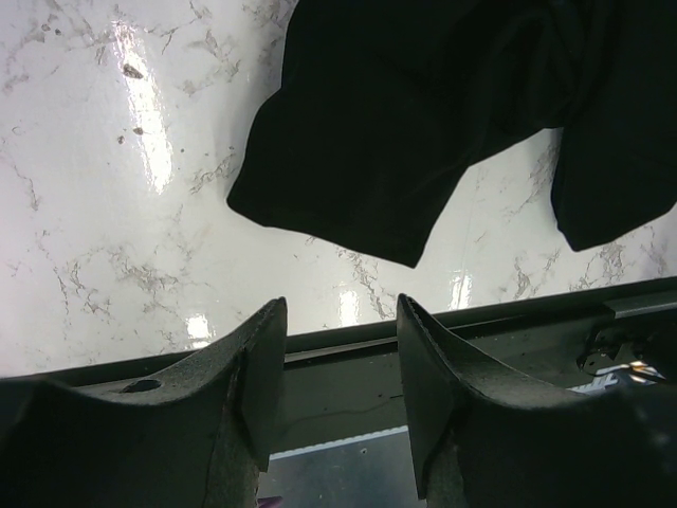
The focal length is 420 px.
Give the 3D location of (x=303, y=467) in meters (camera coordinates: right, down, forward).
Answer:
(-0.046, 0.237, 0.460)

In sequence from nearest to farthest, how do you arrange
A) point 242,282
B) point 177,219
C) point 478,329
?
point 177,219, point 242,282, point 478,329

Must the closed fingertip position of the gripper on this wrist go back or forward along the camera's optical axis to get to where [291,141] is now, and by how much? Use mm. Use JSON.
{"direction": "forward", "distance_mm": 103}

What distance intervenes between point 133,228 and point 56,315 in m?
0.095

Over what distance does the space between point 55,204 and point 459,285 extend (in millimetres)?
323

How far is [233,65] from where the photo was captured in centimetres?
24.8

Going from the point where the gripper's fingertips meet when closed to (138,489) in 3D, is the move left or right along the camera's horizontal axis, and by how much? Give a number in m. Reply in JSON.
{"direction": "left", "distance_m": 0.024}

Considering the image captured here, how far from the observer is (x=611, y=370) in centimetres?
51.2

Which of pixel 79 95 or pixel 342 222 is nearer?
pixel 79 95

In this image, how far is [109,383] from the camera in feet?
1.133

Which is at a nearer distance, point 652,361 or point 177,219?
point 177,219

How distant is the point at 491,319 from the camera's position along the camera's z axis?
0.424 m

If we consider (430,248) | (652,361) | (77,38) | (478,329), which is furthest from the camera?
(652,361)

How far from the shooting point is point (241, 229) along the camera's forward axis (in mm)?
304

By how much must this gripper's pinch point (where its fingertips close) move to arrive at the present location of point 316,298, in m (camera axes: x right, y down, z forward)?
(-0.022, 0.018, 0.203)

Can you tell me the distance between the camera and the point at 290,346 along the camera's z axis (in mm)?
376

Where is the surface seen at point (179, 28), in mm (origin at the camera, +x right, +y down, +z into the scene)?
(-94, -129, 232)

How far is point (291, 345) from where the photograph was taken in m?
0.375

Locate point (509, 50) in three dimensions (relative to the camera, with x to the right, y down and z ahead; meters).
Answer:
(0.099, -0.123, 0.246)

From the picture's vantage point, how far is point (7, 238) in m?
0.267

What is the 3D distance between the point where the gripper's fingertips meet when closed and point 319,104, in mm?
138

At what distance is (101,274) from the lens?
0.968ft

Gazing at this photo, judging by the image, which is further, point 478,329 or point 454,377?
point 478,329

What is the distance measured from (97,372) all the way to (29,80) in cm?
22.3

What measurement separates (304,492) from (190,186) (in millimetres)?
390

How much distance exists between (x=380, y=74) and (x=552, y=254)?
10.45 inches

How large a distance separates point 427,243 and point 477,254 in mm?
54
